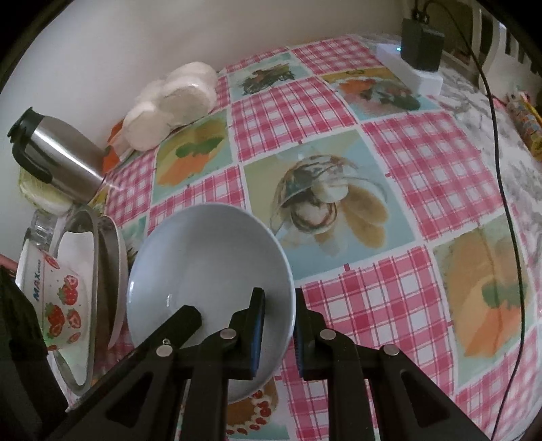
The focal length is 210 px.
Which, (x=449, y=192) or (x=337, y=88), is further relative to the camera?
(x=337, y=88)

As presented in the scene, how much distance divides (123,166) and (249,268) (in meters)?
0.325

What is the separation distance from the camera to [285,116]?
0.196m

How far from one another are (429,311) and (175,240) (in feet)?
0.613

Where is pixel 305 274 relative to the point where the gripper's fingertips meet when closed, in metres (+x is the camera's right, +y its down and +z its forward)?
(0.020, -0.012, 0.012)

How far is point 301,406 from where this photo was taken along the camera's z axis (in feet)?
0.361

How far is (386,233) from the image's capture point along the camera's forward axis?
0.132 metres

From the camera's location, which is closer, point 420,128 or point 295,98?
point 420,128

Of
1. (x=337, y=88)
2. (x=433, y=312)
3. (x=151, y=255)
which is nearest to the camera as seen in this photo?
(x=433, y=312)

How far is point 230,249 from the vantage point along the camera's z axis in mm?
139

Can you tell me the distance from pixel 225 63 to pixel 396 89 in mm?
341

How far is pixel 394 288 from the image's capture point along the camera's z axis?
120mm

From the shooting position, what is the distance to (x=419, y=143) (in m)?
0.144

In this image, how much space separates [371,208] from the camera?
14.1 cm

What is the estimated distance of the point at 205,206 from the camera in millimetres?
129

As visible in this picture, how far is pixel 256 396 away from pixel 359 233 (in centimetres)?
14.1

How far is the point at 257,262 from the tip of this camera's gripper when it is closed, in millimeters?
25

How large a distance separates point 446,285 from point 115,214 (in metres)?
0.385

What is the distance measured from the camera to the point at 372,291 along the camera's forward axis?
0.406 feet

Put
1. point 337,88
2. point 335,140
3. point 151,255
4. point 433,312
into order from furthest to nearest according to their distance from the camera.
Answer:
1. point 337,88
2. point 335,140
3. point 151,255
4. point 433,312

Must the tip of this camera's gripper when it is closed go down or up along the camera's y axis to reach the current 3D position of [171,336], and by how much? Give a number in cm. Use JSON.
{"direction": "down", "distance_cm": 2.0}

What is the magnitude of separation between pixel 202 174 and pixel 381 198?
173 mm

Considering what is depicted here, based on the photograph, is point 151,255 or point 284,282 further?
point 151,255

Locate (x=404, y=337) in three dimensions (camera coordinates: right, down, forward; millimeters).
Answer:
(86, 64, 107)

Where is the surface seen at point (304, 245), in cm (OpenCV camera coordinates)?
(2.1, 0.5, 14.8)

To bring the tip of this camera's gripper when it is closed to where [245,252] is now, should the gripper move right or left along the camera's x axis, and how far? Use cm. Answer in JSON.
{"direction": "left", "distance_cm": 2.0}

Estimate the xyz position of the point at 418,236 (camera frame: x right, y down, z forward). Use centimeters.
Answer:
(10.3, -0.2, 12.4)
